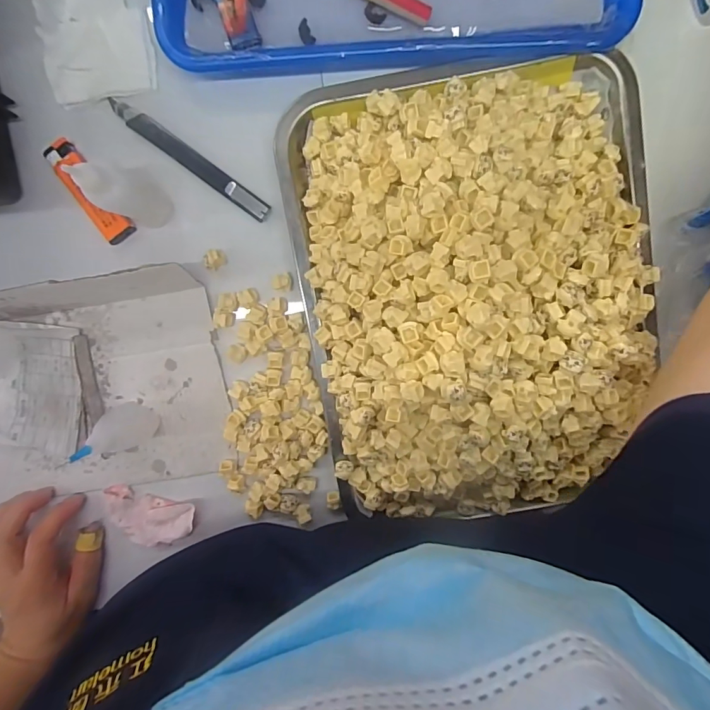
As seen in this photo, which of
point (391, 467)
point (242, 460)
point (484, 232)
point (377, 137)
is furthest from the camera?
point (242, 460)

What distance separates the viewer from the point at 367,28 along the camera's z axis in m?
0.31

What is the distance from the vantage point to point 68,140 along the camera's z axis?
330 mm

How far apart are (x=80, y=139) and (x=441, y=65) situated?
0.28m

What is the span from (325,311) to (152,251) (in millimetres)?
162

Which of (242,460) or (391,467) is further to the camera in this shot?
(242,460)

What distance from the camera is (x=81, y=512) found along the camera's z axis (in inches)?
14.38

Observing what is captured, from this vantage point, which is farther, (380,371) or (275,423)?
(275,423)

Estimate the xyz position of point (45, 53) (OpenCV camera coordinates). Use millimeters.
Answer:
(-231, -226, 323)

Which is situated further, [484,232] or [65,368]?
[65,368]

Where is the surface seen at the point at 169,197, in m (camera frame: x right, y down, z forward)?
(-0.143, -0.122, 0.334)

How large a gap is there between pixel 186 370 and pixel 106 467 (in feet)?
0.36

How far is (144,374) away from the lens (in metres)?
0.36

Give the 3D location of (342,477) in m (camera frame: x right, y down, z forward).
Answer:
(-0.010, 0.095, 0.336)

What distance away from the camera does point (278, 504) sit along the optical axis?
0.36m

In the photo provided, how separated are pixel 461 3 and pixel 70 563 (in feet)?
1.74

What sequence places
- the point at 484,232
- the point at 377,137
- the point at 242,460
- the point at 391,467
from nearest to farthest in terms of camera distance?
the point at 484,232
the point at 377,137
the point at 391,467
the point at 242,460

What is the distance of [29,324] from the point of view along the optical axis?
345mm

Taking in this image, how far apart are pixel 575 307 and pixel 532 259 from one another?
0.04 meters

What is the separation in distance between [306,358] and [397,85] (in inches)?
8.27

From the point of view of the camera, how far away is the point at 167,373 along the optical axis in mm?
356

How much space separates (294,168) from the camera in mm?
324

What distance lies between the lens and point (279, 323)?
34.1 cm
